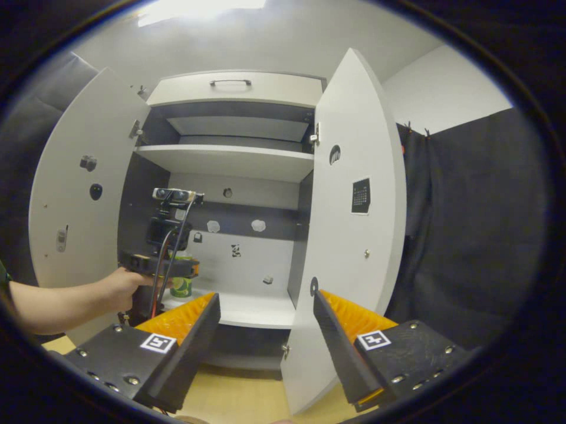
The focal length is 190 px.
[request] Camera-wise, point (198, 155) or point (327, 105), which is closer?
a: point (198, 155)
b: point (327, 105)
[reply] b: point (327, 105)
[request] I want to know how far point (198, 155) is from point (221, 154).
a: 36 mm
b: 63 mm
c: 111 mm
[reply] b: 63 mm
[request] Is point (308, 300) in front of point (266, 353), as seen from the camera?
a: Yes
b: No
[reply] a: Yes
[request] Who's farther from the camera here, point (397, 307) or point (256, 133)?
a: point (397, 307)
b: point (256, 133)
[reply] a: point (397, 307)
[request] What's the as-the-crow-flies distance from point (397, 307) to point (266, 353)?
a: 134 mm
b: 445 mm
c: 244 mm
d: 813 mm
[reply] d: 813 mm
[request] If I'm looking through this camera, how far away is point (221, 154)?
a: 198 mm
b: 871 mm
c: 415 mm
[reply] c: 415 mm
